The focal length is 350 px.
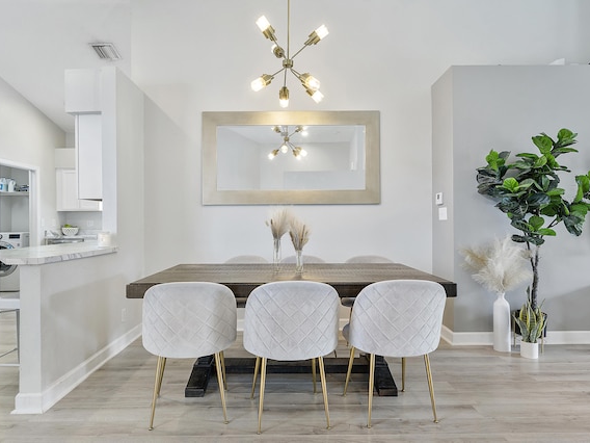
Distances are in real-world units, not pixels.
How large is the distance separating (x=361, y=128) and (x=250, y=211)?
4.79 feet

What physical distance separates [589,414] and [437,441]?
1004mm

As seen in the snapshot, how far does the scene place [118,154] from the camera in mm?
3099

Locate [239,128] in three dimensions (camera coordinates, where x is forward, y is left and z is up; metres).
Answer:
(3.72, 0.59, 0.98)

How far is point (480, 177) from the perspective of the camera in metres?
3.16

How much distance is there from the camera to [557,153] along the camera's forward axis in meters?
2.94

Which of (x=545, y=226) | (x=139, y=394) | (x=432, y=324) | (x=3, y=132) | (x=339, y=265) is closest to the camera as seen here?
(x=432, y=324)

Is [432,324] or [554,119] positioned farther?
[554,119]

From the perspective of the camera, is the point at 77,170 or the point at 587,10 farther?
the point at 587,10

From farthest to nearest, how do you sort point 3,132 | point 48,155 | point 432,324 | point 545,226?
point 48,155 > point 3,132 > point 545,226 > point 432,324

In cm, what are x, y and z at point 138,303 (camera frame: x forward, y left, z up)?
(353, 158, -82)

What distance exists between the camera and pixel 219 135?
3.71 metres

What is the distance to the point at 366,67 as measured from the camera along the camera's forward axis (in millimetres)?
3737

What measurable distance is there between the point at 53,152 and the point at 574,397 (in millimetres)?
7481

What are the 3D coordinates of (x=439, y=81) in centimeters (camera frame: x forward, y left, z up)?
(355, -144, 139)

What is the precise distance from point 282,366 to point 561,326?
8.79ft

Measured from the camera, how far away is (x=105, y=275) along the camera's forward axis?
2.86 meters

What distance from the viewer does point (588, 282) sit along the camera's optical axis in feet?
10.8

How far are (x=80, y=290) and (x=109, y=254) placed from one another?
1.67 feet

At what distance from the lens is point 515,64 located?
351 centimetres

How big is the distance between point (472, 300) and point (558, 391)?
1010mm

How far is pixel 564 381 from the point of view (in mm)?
2489

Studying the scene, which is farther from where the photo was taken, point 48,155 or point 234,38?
point 48,155
